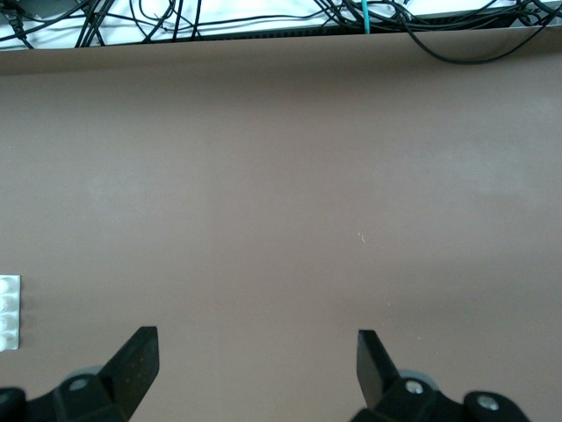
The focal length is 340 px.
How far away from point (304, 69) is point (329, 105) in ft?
0.252

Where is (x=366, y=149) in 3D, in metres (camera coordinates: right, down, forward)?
(0.144, -0.109, 0.586)

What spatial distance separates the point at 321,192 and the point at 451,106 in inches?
10.67

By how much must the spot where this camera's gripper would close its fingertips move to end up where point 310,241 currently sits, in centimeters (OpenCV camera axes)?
(5.7, -1.0, 42.1)

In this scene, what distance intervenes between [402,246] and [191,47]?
50.3 cm

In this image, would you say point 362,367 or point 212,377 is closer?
point 362,367

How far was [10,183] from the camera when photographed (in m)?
0.587

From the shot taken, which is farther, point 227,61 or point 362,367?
point 227,61

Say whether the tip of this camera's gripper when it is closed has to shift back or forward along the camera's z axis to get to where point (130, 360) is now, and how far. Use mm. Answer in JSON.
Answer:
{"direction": "back", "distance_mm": 42}

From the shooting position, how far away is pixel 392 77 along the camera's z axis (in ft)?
1.925

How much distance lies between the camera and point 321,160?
58.6cm

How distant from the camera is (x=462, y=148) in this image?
58.6 cm

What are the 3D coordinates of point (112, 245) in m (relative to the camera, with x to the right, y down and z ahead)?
(-0.295, 0.058, 0.586)

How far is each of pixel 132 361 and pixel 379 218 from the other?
0.514 m

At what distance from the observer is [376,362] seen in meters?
0.119

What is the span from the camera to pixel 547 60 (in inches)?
23.12

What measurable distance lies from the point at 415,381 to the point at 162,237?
1.777 ft

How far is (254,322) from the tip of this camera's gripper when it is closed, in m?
0.442

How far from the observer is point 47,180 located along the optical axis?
1.924 ft

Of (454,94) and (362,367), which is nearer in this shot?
(362,367)

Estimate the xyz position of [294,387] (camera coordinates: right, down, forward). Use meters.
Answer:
(0.020, 0.302, 0.584)

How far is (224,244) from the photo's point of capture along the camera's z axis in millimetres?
585

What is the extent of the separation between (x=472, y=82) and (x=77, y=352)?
834mm

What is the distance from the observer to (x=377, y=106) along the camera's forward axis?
58.6 cm

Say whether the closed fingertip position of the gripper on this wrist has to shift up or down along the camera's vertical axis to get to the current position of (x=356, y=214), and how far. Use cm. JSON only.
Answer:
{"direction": "up", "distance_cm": 5.7}
